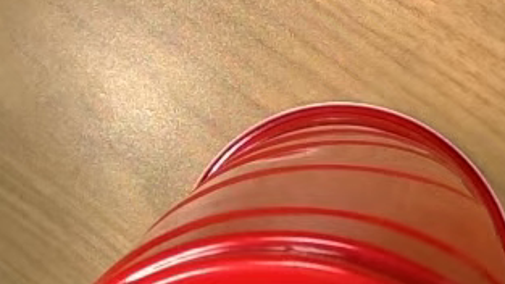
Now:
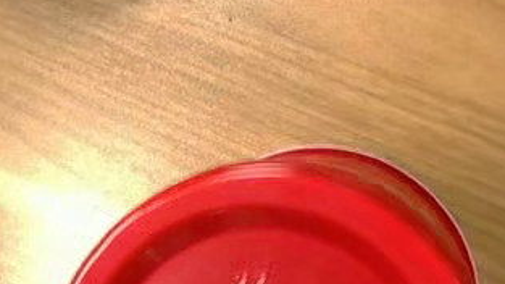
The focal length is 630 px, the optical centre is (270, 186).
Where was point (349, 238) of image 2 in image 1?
moved
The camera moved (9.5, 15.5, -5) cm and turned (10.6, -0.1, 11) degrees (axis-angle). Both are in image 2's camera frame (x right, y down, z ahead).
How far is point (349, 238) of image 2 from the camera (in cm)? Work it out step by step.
Same point in image 1: it moved, so can't triangulate
Depth by eye ≈ 8.3 cm
